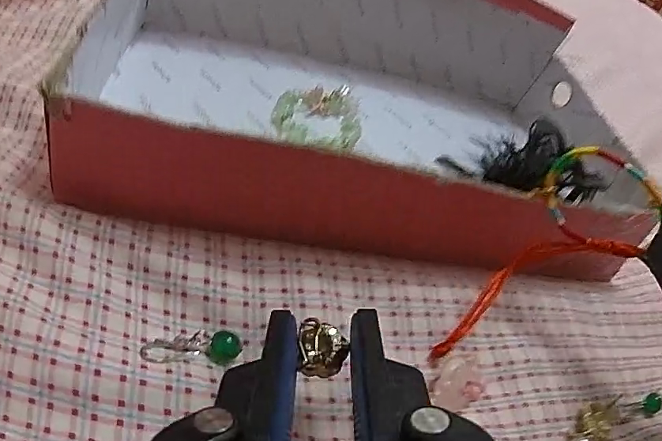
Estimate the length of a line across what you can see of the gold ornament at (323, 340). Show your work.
Actual span ≈ 1.4 cm
Endpoints: (320, 378), (325, 321)
Apparent span = √((325 − 320)² + (378 − 321)²) = 57 px
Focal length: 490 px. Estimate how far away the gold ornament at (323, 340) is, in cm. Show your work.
Distance = focal length × actual span / apparent span = 490 × 1.4 / 57 = 12.0 cm
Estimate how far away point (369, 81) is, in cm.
29.3
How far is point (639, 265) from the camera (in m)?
0.240
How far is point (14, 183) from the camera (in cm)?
14.8
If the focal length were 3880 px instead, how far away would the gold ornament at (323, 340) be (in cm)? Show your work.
Distance = focal length × actual span / apparent span = 3880 × 1.4 / 57 = 95.3 cm
